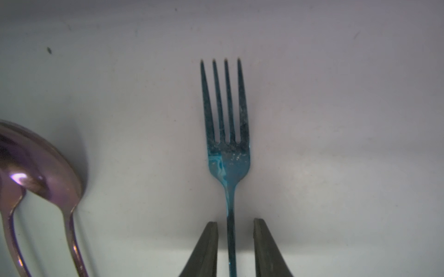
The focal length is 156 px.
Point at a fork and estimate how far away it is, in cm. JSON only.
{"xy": [227, 153], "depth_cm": 8.2}
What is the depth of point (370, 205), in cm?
8.4
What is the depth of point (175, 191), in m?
0.089
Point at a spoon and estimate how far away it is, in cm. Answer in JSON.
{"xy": [40, 173], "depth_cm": 8.1}
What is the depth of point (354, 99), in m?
0.074
